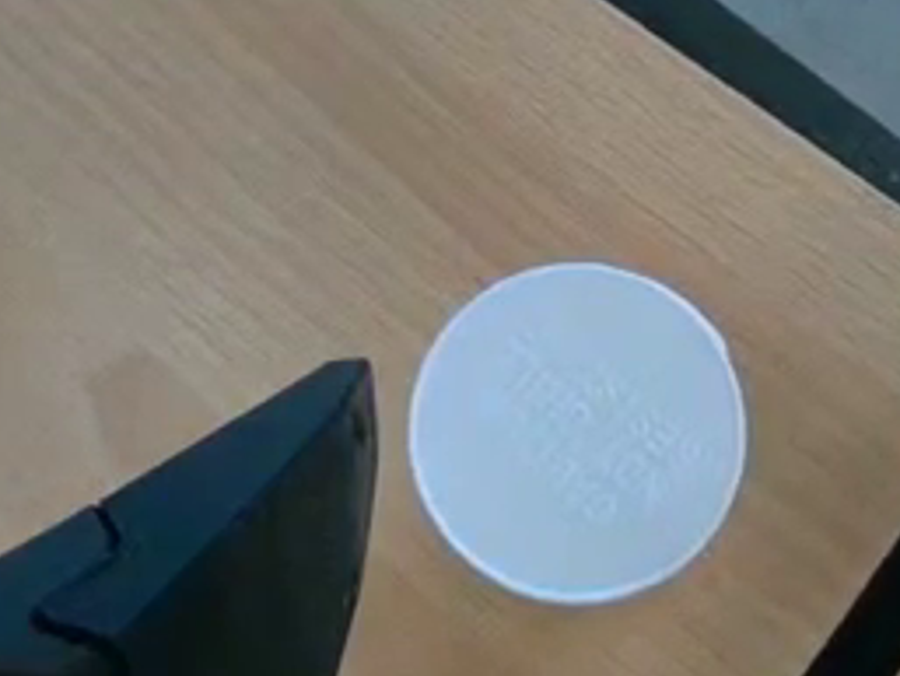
| width (the white cap) (inches) | 1.8 |
| sensor-to-white cap distance (inches) | 5.9 |
